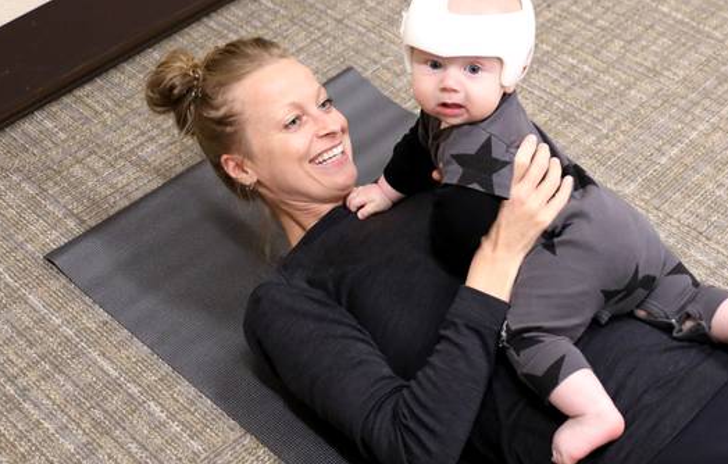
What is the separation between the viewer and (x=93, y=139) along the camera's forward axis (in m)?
2.48

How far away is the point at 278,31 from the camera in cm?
272

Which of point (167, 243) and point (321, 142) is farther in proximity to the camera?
point (167, 243)

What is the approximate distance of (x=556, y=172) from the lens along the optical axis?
163 centimetres

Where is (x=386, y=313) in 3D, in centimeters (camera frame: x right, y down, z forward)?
(3, 11, 173)

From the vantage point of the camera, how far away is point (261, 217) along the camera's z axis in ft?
6.96

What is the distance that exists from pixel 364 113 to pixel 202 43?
0.45m

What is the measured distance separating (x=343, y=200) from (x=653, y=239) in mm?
454

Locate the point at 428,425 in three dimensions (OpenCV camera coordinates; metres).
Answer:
(0.08, 0.24, 1.61)

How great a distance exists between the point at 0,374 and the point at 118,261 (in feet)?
0.91

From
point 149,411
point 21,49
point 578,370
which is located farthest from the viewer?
point 21,49

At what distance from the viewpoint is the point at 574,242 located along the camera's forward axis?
5.37 ft

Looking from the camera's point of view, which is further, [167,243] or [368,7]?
[368,7]

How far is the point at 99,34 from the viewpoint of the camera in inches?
102

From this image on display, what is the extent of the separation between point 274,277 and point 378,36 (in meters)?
1.01

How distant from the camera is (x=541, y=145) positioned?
64.7 inches

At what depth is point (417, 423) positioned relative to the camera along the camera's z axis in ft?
5.31

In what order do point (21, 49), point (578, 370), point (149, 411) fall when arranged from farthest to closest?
point (21, 49) → point (149, 411) → point (578, 370)

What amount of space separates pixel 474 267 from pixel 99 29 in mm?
1225

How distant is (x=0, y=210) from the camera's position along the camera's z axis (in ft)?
7.67

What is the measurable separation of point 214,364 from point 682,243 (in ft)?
2.68

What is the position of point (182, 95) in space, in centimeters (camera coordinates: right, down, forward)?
(-26, -20, 190)

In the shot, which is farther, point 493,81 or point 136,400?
point 136,400
